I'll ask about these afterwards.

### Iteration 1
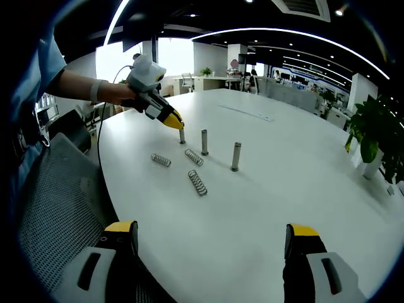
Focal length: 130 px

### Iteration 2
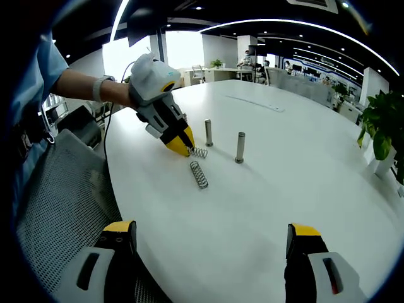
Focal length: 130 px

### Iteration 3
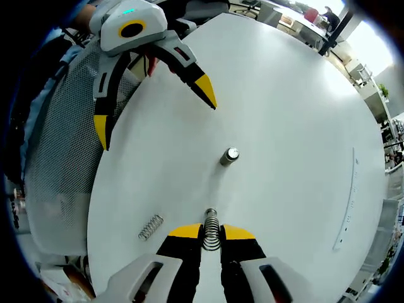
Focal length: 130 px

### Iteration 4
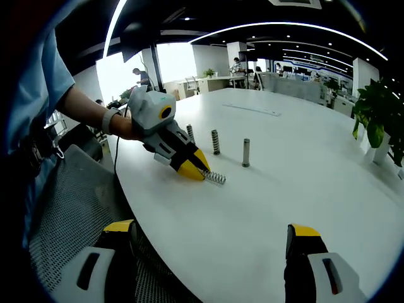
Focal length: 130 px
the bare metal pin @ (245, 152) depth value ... 9.8 in
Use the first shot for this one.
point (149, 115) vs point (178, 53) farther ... point (178, 53)
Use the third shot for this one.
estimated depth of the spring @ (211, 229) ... 4.0 in
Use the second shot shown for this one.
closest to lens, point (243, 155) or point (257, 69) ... point (243, 155)
